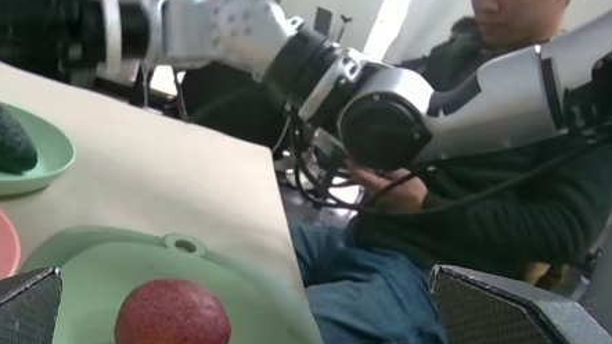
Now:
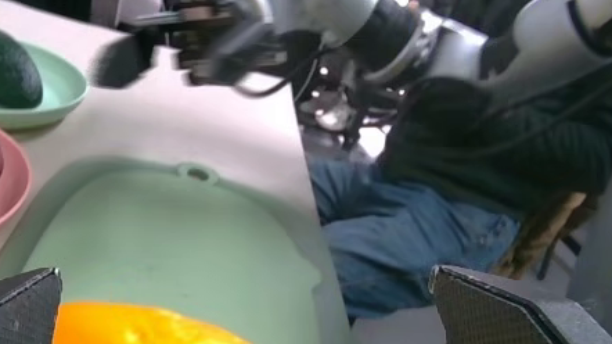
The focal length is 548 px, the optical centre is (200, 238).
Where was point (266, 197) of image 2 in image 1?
[254, 272]
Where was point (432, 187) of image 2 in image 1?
[405, 254]
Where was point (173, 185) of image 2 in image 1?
[161, 257]
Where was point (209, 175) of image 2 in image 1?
[196, 247]
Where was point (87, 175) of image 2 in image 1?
[74, 247]
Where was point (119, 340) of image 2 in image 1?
out of view
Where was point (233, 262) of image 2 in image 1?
out of view
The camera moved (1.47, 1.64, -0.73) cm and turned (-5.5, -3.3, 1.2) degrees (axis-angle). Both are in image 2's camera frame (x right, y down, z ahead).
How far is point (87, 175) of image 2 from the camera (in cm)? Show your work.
Match in image 1: (74, 247)
Lens distortion: small
With the camera's turn undone = (74, 247) rotated by (5.5, 3.3, -1.2) degrees = (106, 197)
Disparity in y = 197 - 175 = 22 px
Pixels from centre = 197 - 238 = -41 px
Depth = (focal length · move down - pixels from centre · move ahead) / disparity = (548 · 1.64 - (-41) · (-0.73)) / 22 = (898.72 - 29.93) / 22 = 868.79 / 22 = 39.5 cm
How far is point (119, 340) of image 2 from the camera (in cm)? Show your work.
Match in image 1: out of view, so can't triangulate
Estimated depth ≈ 20.2 cm
